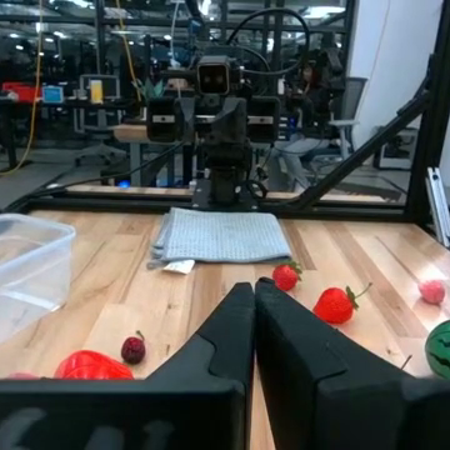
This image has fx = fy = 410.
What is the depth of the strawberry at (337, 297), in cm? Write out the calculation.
Physical size ≈ 3.6 cm
Endpoints: (326, 290), (356, 308)
Size in the image = √((356 - 326)² + (308 - 290)²) = 35 px
Distance from the camera = focal length · physical size / size in the image = 410 · 3.6 / 35 = 42.2 cm
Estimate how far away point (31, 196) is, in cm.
80.5
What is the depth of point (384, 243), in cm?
69.2
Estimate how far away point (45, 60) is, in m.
4.355
